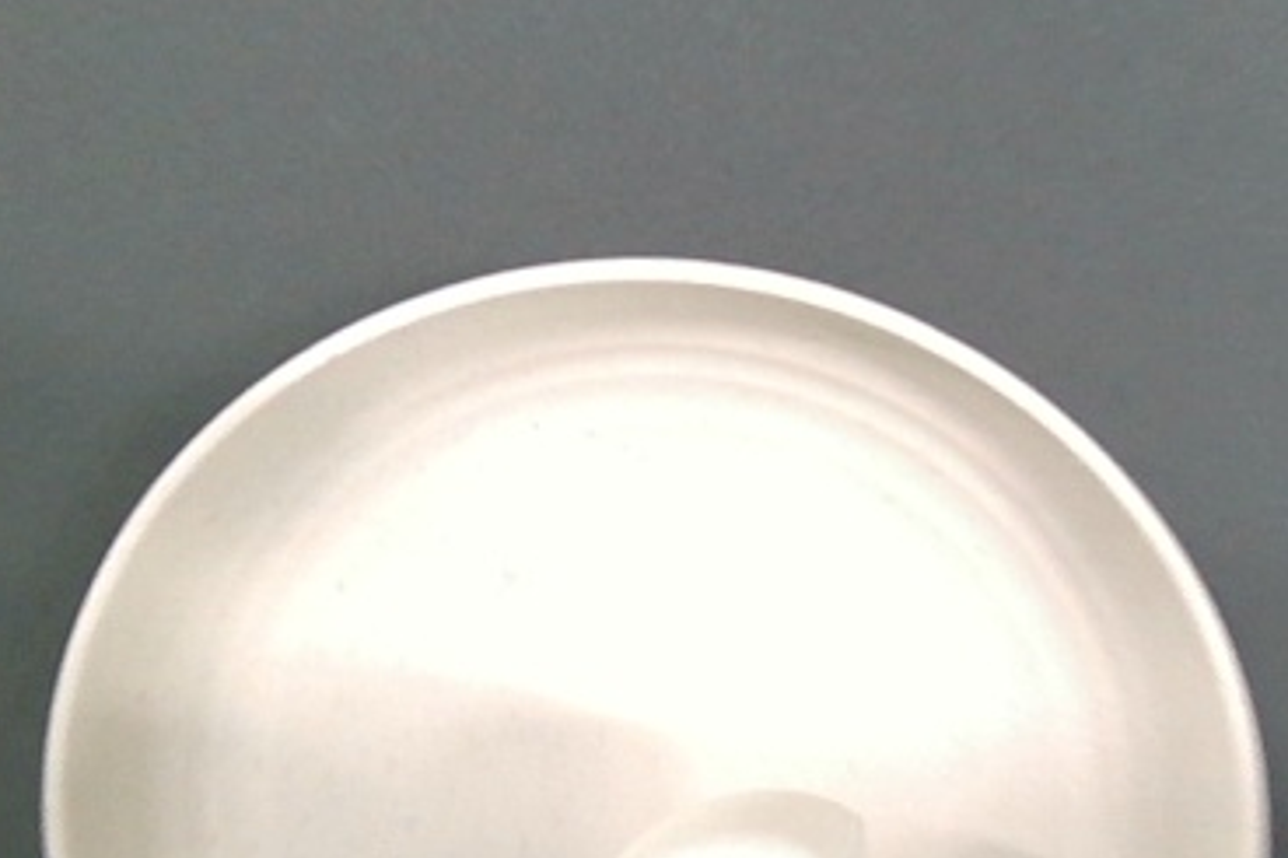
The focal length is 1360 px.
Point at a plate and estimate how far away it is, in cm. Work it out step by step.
Location: (575, 551)
Edge pixels: (50, 725), (1243, 692)
Apparent size = sqrt((1243 - 50)^2 + (725 - 692)^2) = 1193 px
True size: about 19.0 cm
Depth = focal length * true size / apparent size = 1360 * 19.0 / 1193 = 21.7 cm
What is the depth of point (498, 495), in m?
0.220
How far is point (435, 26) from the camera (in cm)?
21.5
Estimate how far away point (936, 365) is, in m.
0.208
